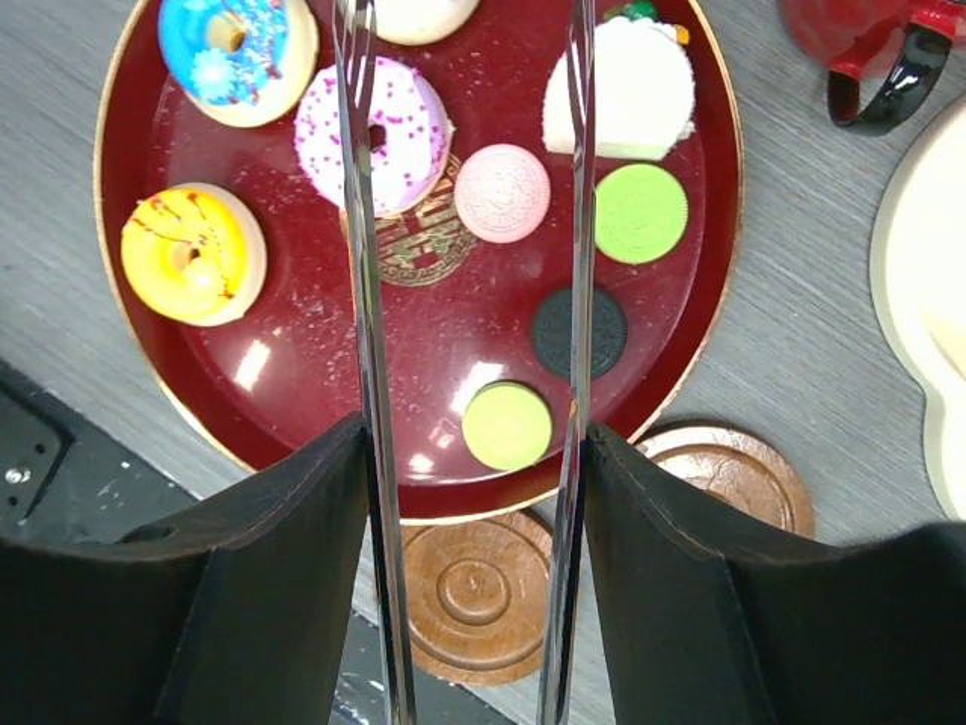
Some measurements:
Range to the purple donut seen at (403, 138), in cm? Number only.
25.1

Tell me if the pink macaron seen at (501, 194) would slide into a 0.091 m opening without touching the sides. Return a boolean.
True

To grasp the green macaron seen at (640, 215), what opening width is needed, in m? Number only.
0.040

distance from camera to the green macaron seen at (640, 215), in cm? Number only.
26.8

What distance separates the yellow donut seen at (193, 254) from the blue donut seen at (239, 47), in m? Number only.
0.095

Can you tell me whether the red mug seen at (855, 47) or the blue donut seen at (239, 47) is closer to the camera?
red mug

